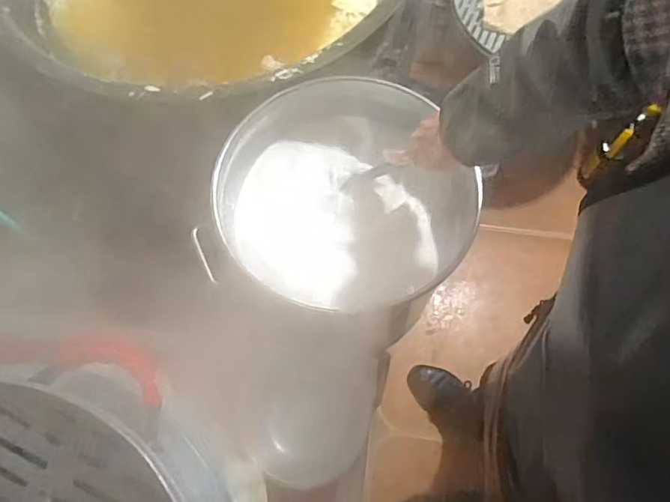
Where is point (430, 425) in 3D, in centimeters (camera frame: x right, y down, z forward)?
(24.6, 44.9, 134.7)

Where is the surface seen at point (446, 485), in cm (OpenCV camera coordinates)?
(28.0, 59.2, 131.8)

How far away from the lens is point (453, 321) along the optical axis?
1.470 m

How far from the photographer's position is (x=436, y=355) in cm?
141.2

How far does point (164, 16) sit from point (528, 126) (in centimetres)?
75.0

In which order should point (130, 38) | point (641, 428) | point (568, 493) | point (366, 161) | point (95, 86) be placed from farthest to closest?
point (130, 38)
point (366, 161)
point (95, 86)
point (568, 493)
point (641, 428)

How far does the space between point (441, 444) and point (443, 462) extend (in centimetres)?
4.5

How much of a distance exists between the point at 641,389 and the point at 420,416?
116.7cm

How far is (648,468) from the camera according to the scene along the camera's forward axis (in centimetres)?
23.3

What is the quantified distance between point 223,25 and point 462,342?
3.228 ft

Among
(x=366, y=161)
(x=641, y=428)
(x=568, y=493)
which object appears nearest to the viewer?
(x=641, y=428)

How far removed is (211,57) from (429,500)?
45.43 inches

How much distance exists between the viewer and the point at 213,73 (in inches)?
40.07

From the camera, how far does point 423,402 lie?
1.348 metres

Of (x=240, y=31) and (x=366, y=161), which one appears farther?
(x=240, y=31)

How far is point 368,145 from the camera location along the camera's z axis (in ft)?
2.800

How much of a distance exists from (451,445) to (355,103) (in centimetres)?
93.1

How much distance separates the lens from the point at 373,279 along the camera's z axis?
2.602 feet

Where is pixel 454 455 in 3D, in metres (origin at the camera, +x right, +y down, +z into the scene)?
(0.305, 0.522, 1.333)

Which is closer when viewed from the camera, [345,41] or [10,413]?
[10,413]

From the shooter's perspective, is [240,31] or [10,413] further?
[240,31]

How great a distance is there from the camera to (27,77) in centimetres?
84.5

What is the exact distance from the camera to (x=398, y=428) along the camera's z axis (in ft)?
4.461
